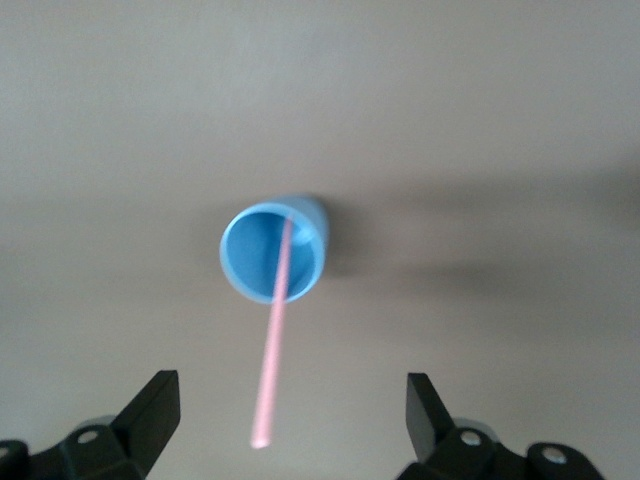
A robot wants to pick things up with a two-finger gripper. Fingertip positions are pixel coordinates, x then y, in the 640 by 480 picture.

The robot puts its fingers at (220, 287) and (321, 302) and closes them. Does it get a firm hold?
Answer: Yes

